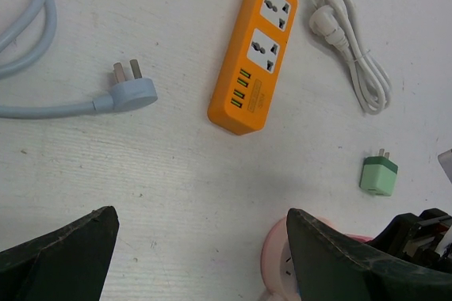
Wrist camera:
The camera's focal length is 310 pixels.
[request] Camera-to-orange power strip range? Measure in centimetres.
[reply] 29.2
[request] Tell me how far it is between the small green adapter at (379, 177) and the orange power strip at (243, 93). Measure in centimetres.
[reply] 23.1
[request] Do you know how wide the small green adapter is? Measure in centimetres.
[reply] 4.6
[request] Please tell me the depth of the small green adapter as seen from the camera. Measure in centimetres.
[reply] 40.2
